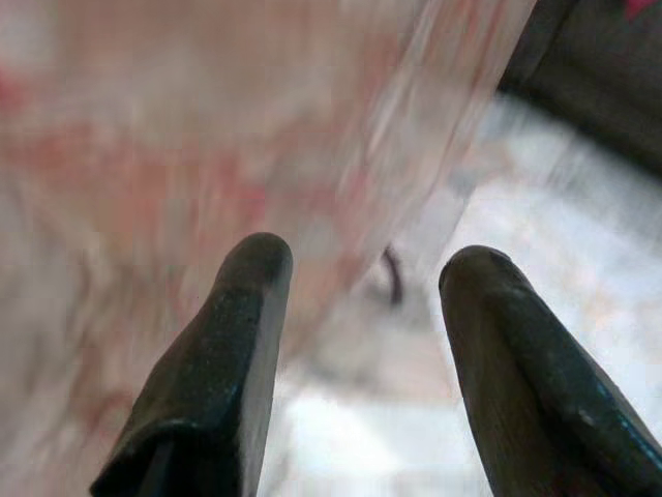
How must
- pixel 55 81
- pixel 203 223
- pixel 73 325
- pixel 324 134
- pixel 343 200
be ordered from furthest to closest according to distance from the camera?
pixel 343 200 → pixel 324 134 → pixel 203 223 → pixel 73 325 → pixel 55 81

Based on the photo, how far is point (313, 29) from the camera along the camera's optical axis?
0.181 m

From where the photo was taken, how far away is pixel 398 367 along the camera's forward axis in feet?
2.544

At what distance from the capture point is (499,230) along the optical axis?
95.9 centimetres

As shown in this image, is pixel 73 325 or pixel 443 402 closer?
pixel 73 325

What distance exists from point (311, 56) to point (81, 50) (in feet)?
0.344

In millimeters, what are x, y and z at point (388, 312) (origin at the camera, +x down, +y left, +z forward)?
(130, -105, 829)

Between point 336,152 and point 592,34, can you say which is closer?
point 336,152

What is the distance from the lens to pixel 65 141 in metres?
0.118

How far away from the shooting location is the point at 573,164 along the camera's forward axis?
1097 mm

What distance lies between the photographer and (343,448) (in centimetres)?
68.1

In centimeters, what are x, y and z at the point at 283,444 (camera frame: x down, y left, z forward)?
(31.8, 8.3, 67.2)

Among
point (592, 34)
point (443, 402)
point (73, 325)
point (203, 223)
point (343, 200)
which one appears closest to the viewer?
point (73, 325)

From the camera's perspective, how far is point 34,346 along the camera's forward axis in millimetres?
152

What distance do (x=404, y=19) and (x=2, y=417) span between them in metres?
0.272

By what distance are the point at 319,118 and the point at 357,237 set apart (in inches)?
8.51

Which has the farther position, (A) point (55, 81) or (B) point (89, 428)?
(B) point (89, 428)

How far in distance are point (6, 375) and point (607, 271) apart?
1073 mm

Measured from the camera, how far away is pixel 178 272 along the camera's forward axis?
7.87 inches

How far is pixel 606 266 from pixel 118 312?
1.040 m

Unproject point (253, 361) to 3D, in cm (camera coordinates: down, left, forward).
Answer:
(1.7, 1.2, 6.1)

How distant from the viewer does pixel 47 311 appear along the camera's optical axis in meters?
0.147

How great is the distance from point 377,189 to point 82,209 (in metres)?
0.287
